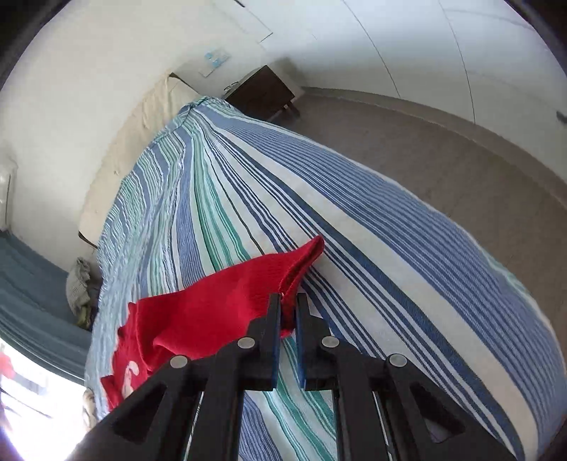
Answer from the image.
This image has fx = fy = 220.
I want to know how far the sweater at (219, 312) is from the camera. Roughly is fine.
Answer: 19 cm
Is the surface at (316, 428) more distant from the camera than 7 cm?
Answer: Yep
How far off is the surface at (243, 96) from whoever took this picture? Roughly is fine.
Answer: 118 cm
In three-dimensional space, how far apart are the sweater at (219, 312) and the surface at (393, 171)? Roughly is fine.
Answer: 76 cm
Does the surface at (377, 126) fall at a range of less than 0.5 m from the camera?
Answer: Nope
